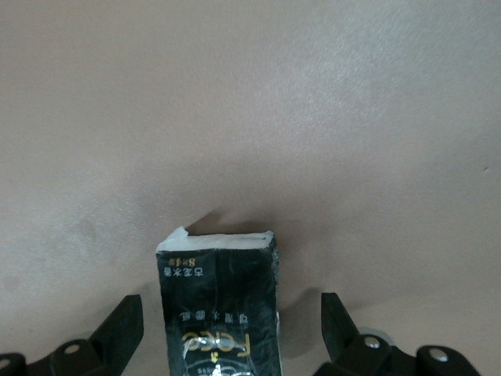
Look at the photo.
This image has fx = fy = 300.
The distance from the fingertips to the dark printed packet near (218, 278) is 4 cm.
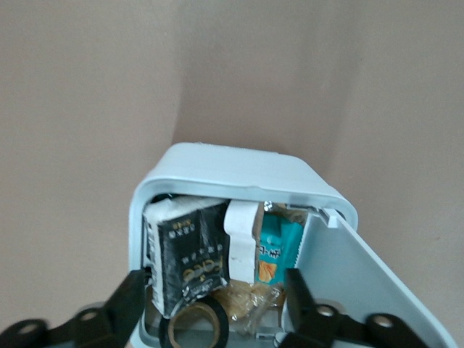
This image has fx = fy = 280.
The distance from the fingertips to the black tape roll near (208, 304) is 7 cm.
